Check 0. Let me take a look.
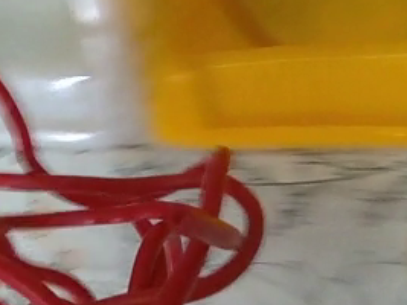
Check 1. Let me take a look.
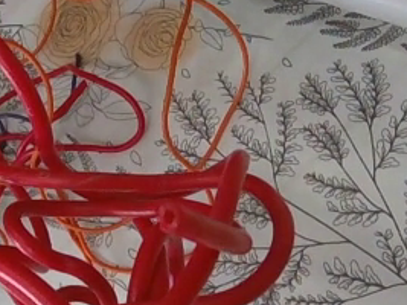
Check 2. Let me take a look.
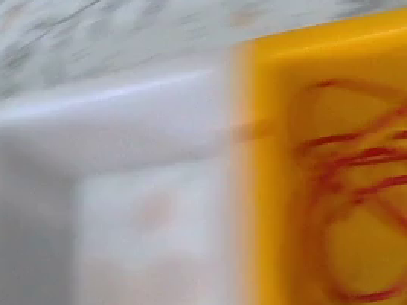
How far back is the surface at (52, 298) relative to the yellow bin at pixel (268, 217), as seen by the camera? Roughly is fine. About 8 centimetres
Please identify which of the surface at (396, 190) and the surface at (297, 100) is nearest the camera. The surface at (297, 100)
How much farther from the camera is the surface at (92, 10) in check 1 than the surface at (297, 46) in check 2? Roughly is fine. 5 centimetres
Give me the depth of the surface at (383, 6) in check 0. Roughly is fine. About 18 centimetres
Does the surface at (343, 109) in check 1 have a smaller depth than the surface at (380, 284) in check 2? Yes
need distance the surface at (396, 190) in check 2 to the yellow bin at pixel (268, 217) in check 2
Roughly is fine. About 9 centimetres
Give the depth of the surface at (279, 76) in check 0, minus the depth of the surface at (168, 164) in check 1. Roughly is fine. -8 centimetres
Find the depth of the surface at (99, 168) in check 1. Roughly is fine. About 23 centimetres
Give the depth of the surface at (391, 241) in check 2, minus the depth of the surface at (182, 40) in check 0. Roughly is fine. 10 centimetres
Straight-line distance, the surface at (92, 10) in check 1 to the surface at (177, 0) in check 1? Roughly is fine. About 4 centimetres
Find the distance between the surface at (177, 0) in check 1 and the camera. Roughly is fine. About 24 centimetres
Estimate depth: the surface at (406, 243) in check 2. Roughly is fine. About 25 centimetres
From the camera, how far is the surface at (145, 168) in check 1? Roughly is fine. About 23 centimetres
